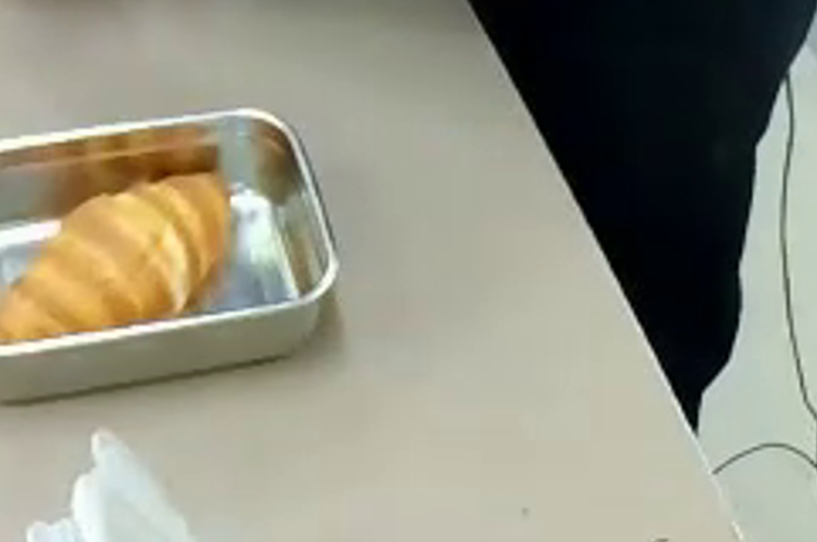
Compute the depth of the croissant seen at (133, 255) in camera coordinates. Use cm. 57.3
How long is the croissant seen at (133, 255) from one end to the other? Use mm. 105
